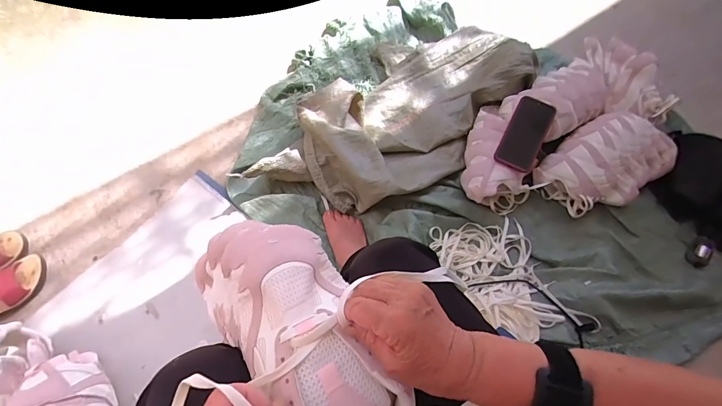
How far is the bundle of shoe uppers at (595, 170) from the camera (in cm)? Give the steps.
Endpoints: (548, 199), (650, 121)
Real size ≈ 32.7 cm
Apparent size = √((650 − 548)² + (199 − 121)²) = 128 px
Focal length ≈ 350 px
Distance = focal length × real size / apparent size = 350 × 32.7 / 128 = 89.4 cm
